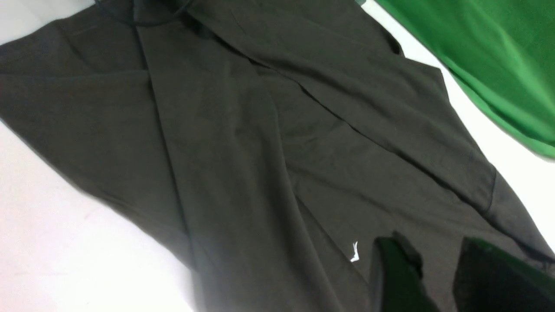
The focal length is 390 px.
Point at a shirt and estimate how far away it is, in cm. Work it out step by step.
Location: (260, 151)
Edges: (39, 156), (484, 156)
Span in the image = 484 - 39 = 445 px
True span ≈ 57.3 cm
Distance from the camera = focal length × true span / span in the image = 390 × 57.3 / 445 = 50.2 cm
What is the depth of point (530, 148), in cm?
62.2
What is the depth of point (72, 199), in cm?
40.5
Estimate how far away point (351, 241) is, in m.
0.47
